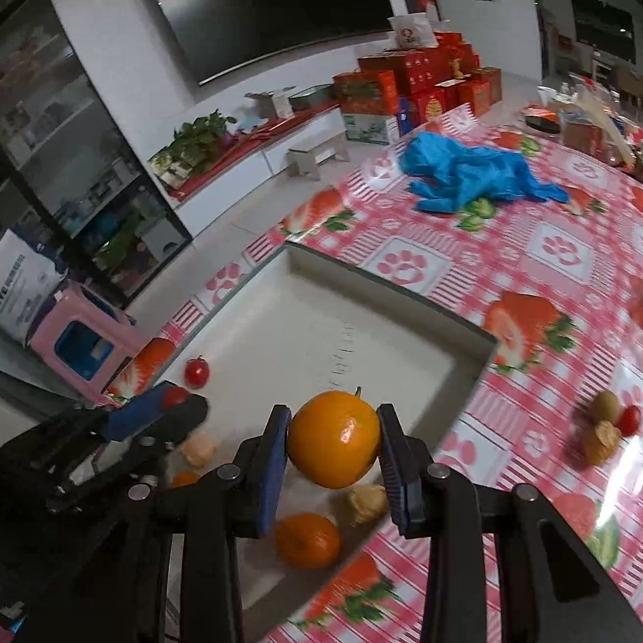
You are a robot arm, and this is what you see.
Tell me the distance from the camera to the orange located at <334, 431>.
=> 9.7cm
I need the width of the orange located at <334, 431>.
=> 3.4cm
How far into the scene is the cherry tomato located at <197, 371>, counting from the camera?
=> 24.2cm
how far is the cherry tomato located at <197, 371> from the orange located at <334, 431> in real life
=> 18.6cm
